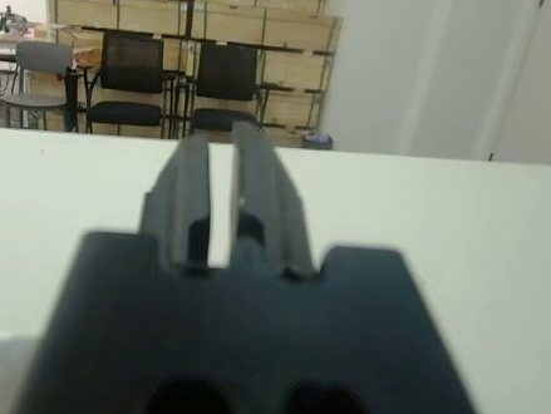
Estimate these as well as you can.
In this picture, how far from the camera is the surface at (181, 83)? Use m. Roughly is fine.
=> 2.5 metres
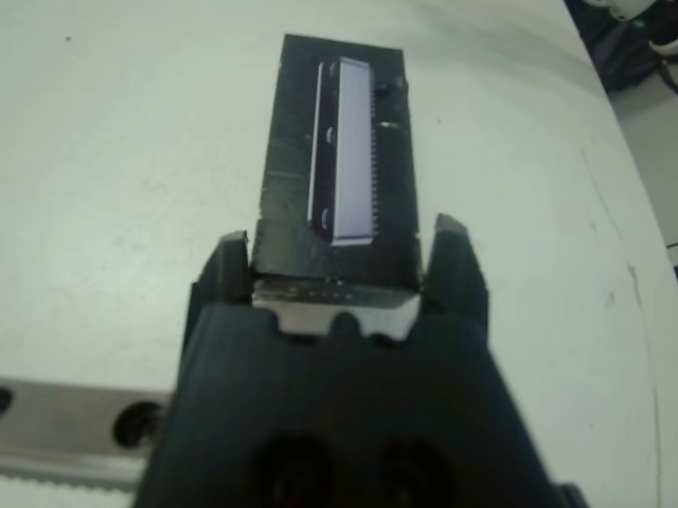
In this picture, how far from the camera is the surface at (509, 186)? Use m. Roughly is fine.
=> 0.2 metres
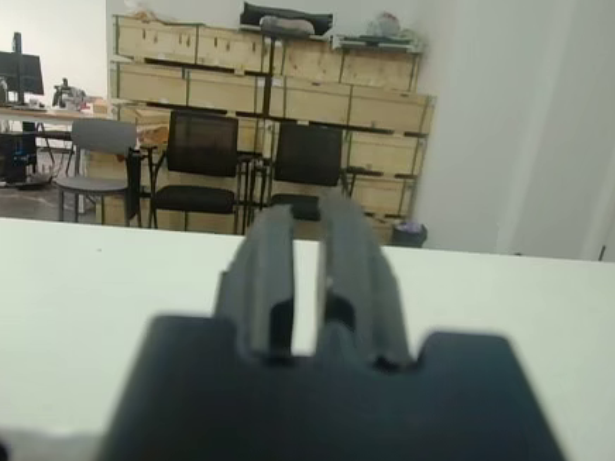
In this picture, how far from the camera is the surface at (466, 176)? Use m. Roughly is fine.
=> 2.8 metres
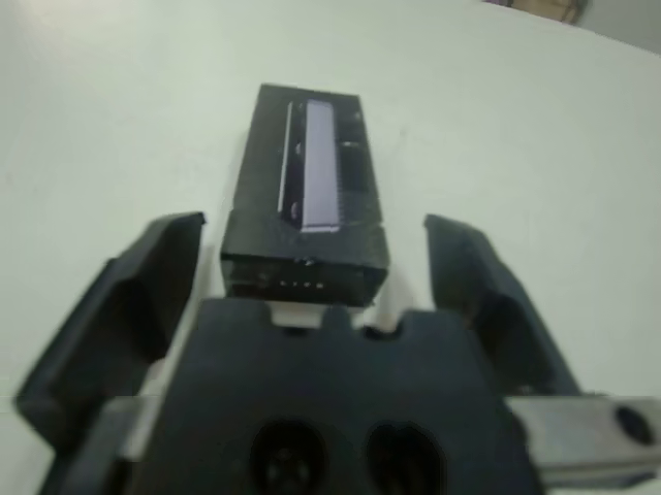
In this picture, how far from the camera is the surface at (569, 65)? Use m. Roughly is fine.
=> 0.3 metres
